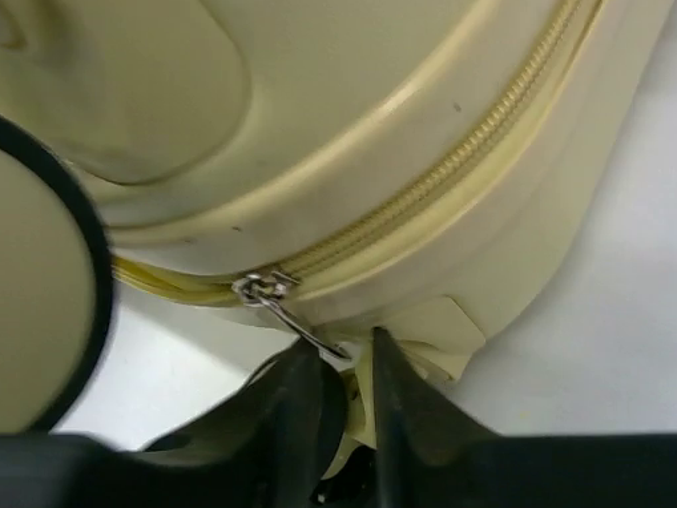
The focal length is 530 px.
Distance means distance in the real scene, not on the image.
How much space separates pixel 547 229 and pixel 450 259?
54mm

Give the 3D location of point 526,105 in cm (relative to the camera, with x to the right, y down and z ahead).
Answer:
(4.2, -3.3, 11.7)

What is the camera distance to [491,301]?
0.163m

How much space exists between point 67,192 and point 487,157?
8.4 centimetres

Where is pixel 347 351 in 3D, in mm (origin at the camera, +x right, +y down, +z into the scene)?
(3, 29, 154)

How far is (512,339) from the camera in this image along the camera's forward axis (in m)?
0.201

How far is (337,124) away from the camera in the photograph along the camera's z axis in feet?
0.327

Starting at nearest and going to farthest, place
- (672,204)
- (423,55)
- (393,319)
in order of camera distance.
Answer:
1. (423,55)
2. (393,319)
3. (672,204)

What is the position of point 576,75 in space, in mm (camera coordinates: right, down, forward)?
(57, -43, 124)

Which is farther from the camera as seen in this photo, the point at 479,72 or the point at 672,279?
the point at 672,279

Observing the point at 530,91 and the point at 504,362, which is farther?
the point at 504,362

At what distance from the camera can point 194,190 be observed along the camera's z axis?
0.108 m

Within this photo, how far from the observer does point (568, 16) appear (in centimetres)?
11.6

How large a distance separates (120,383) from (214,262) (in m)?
0.224

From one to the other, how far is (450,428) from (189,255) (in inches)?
2.70

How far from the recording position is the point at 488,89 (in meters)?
0.108

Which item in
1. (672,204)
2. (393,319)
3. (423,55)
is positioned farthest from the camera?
(672,204)

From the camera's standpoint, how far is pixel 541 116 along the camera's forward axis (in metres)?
0.121

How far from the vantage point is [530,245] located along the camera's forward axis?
0.162m

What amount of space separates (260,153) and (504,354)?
138 millimetres

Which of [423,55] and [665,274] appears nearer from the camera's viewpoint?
[423,55]

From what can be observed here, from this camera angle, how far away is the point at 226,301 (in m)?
0.135

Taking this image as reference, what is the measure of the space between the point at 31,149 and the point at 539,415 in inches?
6.72
